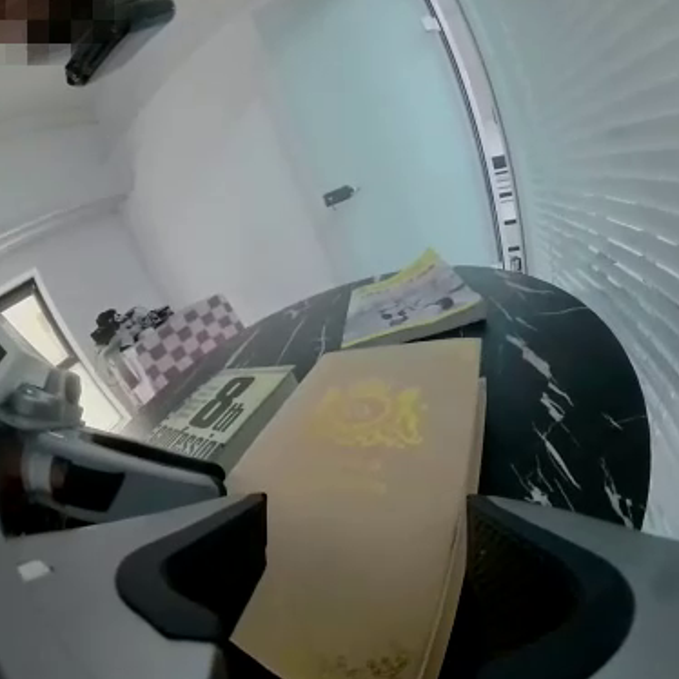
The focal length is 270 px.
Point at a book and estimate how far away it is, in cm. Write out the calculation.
Location: (425, 300)
Edges: (347, 318), (463, 282)
Size in pixels = √((463 − 347)² + (318 − 282)²) = 121 px
Real size ≈ 18.2 cm
Distance = focal length × real size ÷ size in pixels = 270 × 18.2 ÷ 121 = 40.6 cm
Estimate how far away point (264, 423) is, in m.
0.25
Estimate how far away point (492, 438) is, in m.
0.18
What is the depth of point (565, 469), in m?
0.14
